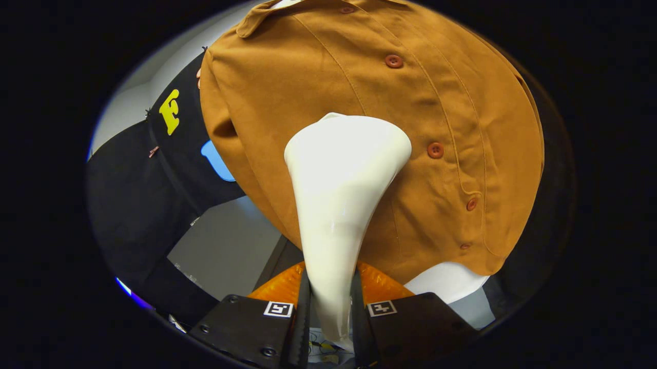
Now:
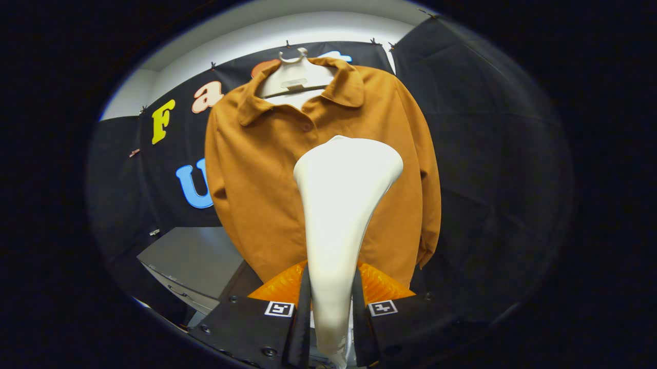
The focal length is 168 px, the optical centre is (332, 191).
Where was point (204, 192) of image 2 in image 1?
hidden
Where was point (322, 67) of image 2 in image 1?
out of view
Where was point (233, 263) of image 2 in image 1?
[271, 242]
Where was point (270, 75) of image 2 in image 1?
out of view
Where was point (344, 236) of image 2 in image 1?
moved
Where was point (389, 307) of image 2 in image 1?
on the gripper
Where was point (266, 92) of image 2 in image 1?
out of view
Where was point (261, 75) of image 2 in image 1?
out of view
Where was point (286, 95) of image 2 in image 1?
out of view
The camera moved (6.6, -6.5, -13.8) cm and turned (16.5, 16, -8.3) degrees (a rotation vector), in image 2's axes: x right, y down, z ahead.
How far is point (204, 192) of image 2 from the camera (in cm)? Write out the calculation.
Same point in image 1: hidden, so can't triangulate
Depth ≈ 76.3 cm
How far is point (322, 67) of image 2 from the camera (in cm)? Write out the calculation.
Same point in image 1: out of view, so can't triangulate
Depth ≈ 23.9 cm
